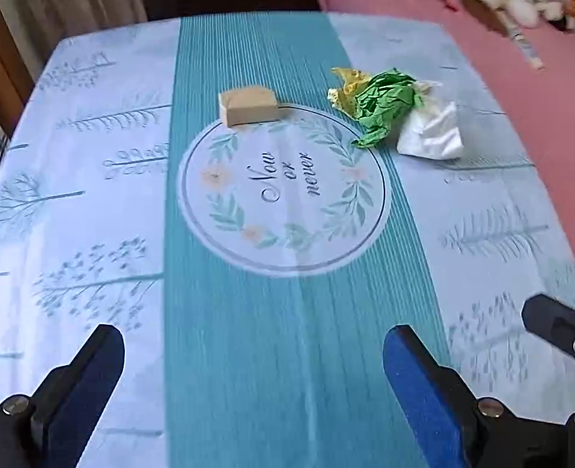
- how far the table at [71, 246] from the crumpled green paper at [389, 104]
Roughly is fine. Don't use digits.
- Thirty-two centimetres.
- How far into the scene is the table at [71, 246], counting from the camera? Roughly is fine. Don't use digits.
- Thirty centimetres.
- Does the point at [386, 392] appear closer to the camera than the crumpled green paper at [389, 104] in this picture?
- Yes.
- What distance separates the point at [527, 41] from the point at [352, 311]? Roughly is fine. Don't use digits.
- One hundred six centimetres.
